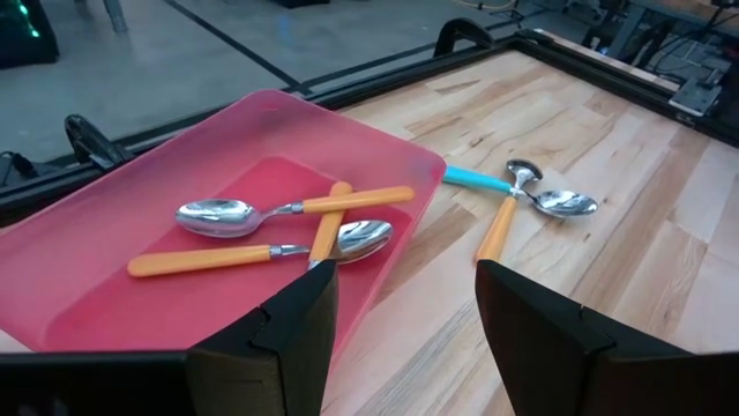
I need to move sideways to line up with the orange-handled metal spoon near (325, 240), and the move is 49mm left.
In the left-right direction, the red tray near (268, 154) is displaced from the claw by 116mm left.
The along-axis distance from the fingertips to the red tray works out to 273mm.
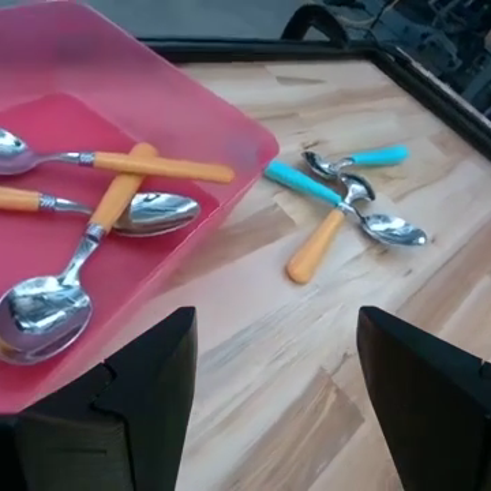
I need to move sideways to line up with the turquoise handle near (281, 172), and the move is 28mm right.
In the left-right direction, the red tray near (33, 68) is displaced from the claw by 157mm left.
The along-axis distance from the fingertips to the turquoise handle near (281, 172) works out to 288mm.
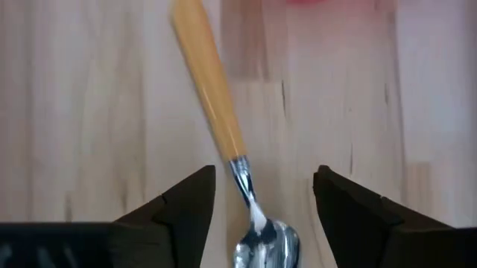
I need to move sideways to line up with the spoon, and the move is 4mm right.
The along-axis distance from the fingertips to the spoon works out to 8mm.
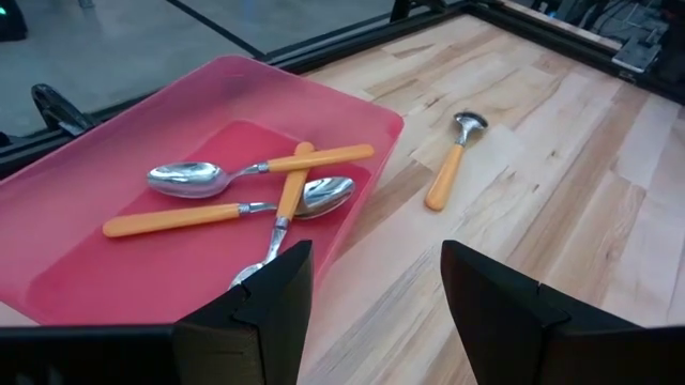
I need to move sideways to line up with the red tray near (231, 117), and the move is 130mm left.
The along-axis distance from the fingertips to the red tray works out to 269mm.
